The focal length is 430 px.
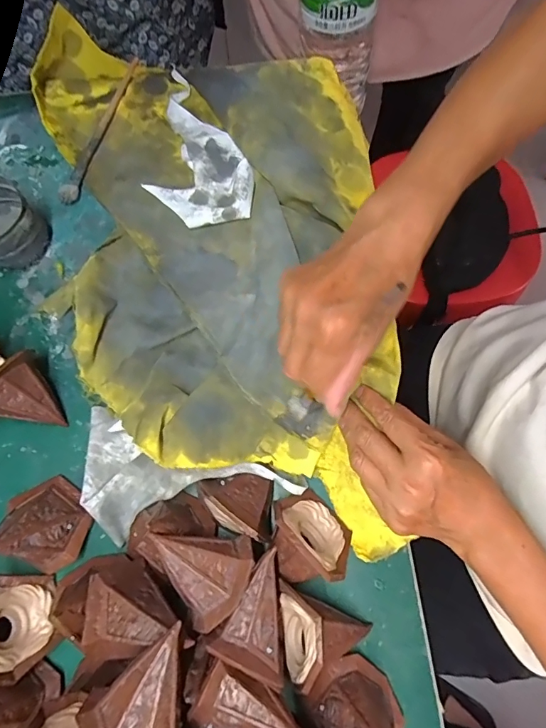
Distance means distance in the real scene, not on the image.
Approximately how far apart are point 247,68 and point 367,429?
1.299 ft

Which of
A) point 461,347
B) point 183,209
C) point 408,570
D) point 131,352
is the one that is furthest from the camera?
point 461,347

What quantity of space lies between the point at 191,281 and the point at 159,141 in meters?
0.164

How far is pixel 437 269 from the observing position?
64.9 centimetres

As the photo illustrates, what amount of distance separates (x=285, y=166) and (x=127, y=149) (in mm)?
175

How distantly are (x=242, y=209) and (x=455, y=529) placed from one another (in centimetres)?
31.9

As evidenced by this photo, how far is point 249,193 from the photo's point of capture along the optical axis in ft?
1.316

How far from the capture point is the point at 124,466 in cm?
33.9

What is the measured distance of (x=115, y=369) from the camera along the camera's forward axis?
14.15 inches

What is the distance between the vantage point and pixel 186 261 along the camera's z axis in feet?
1.303

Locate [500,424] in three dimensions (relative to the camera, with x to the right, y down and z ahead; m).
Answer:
(0.197, 0.053, 0.373)

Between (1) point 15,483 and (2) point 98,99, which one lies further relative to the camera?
(2) point 98,99

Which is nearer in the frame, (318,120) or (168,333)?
(168,333)

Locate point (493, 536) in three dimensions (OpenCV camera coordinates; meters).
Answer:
(0.150, 0.118, 0.293)

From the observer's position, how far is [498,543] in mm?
293

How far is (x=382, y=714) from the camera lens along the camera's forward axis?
0.276 metres

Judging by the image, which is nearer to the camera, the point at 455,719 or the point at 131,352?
the point at 131,352

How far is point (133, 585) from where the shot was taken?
0.957 feet

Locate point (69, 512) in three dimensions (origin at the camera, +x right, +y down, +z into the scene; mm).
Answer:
(-155, 113, 327)

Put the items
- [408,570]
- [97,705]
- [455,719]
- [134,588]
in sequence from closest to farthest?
[97,705] < [134,588] < [408,570] < [455,719]

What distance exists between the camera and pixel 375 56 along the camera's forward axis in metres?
0.637

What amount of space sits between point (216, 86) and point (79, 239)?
0.207m

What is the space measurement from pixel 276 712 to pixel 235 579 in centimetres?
7.7
